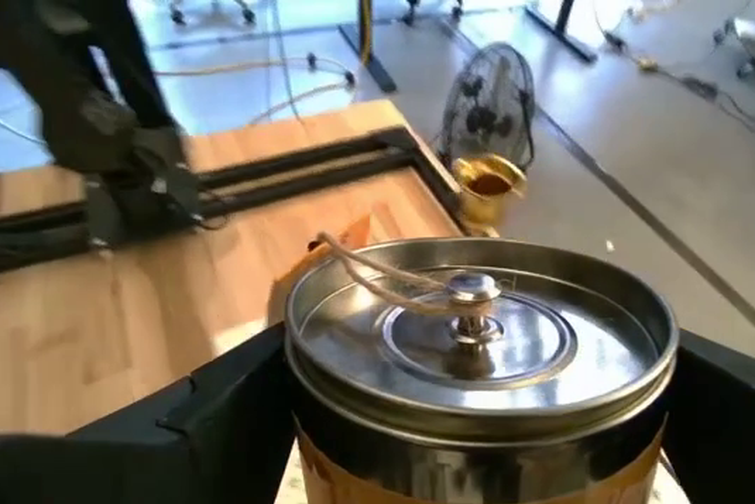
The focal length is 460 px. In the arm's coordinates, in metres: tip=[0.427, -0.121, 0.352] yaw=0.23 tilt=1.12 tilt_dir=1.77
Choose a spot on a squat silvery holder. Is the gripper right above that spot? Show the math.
Squat silvery holder: at (477, 332)
Spot straight below the gripper: (479, 331)
Offset right in the image ≈ -0.004 m
Offset up in the image ≈ -0.012 m
Image right, in the arm's axes = (cos(yaw), sin(yaw)) = (cos(0.23), sin(0.23)) = (0.974, 0.228)
Image up, in the arm's axes = (-sin(yaw), cos(yaw)) = (-0.228, 0.974)
Move = offset right × image right + offset up × image up = -0.004 × (0.974, 0.228) + (-0.012) × (-0.228, 0.974) = (-0.001, -0.013) m
Target = tip + move = (0.427, -0.121) + (-0.001, -0.013) = (0.426, -0.134) m
Distance to move = √((-0.001)² + (-0.013)²) = 0.013 m
Lined up (within 0.02 m)? 0.013 < 0.02, so yes
